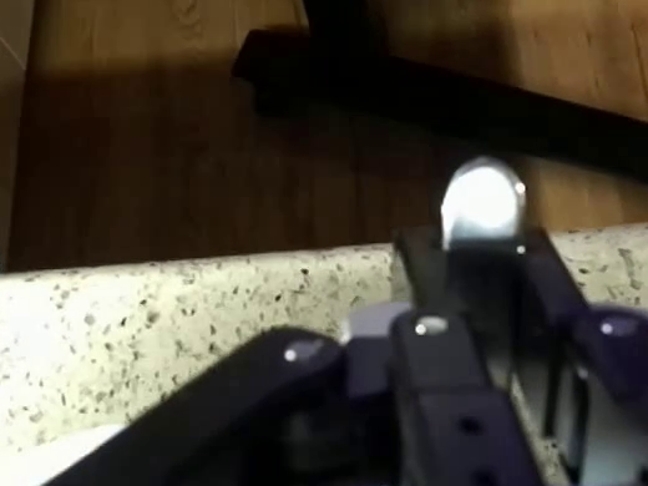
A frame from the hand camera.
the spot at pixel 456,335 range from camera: 5 inches.
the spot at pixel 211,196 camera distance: 49 inches.
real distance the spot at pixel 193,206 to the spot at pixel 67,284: 37 inches.
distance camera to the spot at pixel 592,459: 5 inches.
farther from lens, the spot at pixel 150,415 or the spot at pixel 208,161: The spot at pixel 208,161.
